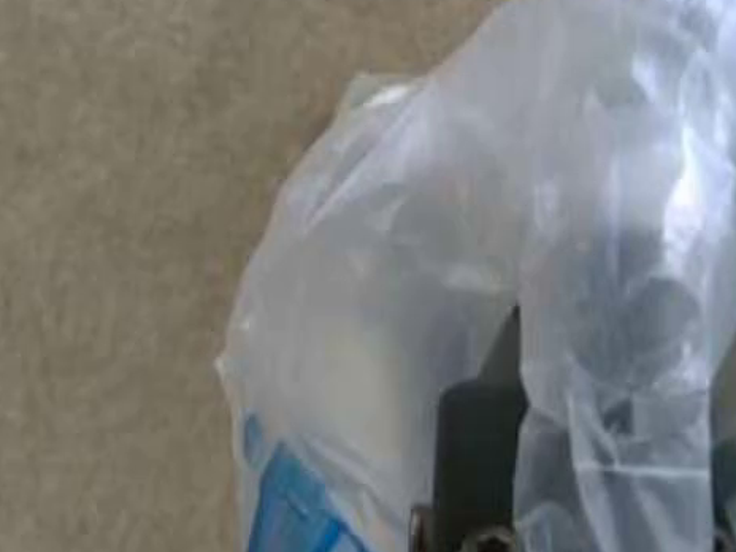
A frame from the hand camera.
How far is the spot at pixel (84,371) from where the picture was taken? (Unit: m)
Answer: 0.347
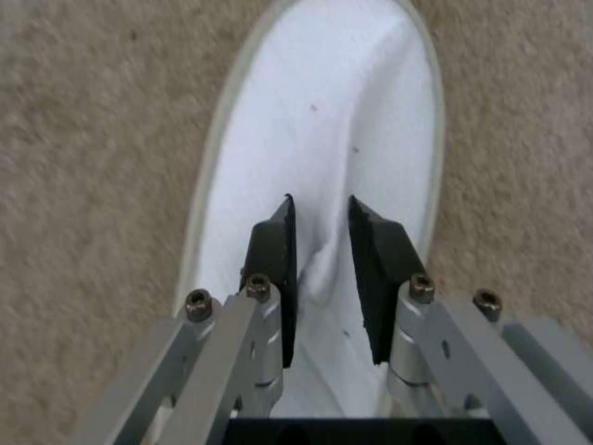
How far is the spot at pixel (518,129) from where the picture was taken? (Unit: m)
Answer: 0.157
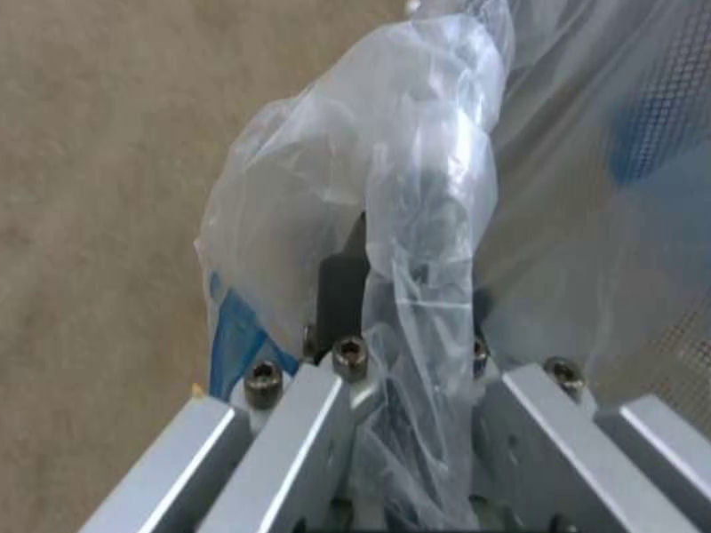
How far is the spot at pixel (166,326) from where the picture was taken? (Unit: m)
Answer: 0.411
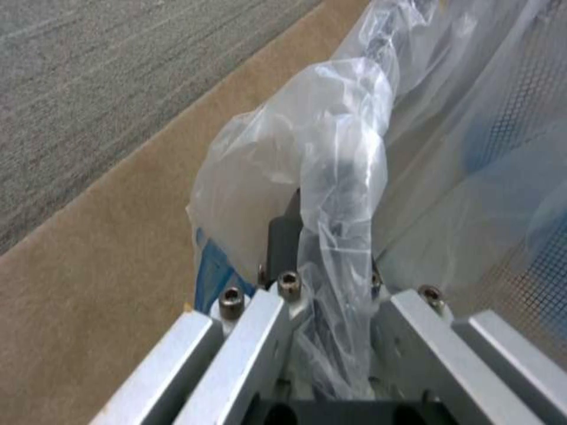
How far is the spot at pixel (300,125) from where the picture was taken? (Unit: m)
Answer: 0.127
